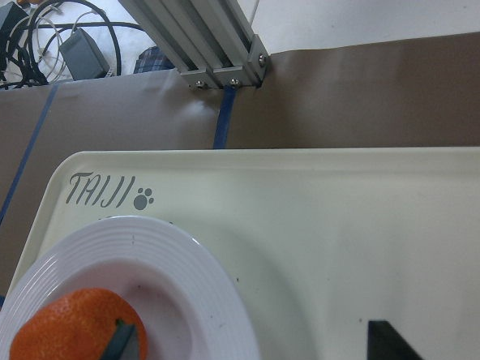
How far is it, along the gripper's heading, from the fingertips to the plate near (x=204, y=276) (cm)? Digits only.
6.4
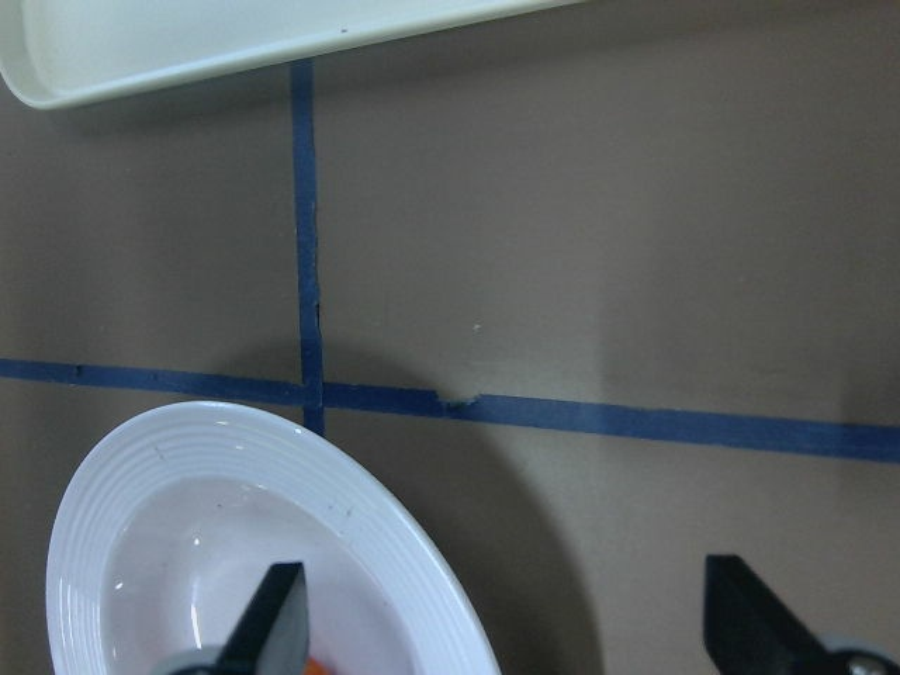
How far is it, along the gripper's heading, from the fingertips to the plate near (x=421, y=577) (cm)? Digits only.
3.8
